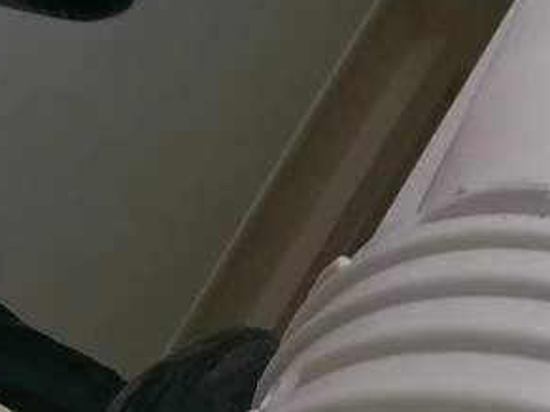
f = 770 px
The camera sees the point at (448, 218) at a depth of 6.4 cm.
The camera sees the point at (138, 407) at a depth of 7.0 cm.
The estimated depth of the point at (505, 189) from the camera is 6.2 cm.
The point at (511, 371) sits 5.1 cm from the camera.
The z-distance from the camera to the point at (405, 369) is 5.3 cm.
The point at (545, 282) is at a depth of 5.3 cm.
